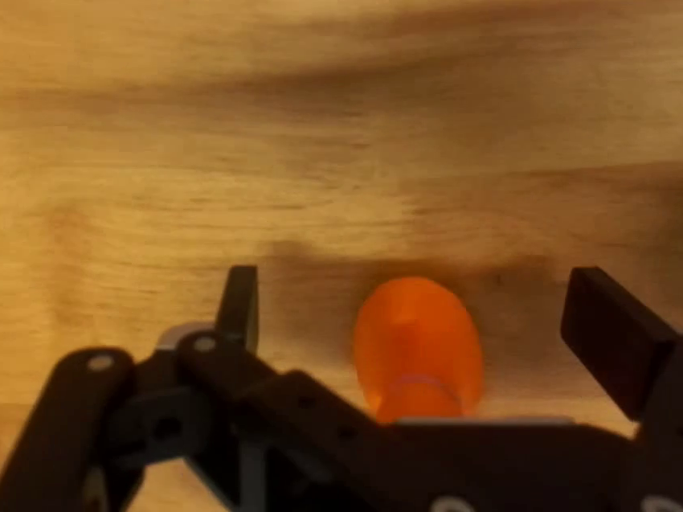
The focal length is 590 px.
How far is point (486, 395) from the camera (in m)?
0.187
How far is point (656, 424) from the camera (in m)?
0.086
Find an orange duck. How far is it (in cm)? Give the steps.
Position in the image: (415, 335)
Opposite edges: (352, 352), (479, 343)
Span in pixels = sqrt((479 - 352)^2 + (352 - 343)^2) = 127 px
True span ≈ 3.6 cm
Distance = focal length * true span / span in pixels = 590 * 3.6 / 127 = 16.7 cm
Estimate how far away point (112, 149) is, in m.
0.184
